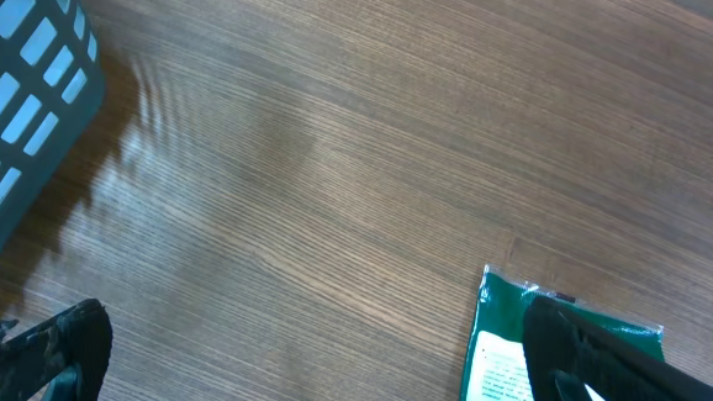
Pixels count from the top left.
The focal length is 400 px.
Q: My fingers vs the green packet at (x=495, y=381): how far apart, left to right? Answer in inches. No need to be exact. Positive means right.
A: 5
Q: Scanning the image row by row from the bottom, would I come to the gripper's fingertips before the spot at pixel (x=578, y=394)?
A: no
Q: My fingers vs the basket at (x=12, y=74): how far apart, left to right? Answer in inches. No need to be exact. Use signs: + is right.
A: -6
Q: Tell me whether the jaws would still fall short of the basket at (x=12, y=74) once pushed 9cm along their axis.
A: yes
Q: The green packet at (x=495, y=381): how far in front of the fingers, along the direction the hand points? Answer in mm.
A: 103
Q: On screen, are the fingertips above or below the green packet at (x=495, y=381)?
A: above
